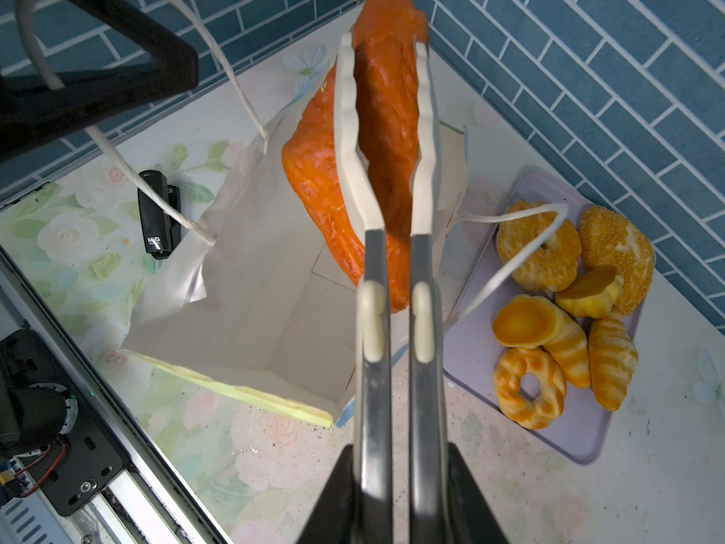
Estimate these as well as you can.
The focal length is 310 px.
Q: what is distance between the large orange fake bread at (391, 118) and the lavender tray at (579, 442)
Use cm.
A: 50
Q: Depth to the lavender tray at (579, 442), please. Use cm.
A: 40
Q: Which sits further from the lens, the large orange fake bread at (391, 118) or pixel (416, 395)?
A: large orange fake bread at (391, 118)
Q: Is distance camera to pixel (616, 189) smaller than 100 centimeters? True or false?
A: true
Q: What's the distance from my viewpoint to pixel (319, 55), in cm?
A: 56
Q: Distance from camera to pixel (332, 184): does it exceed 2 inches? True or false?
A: true
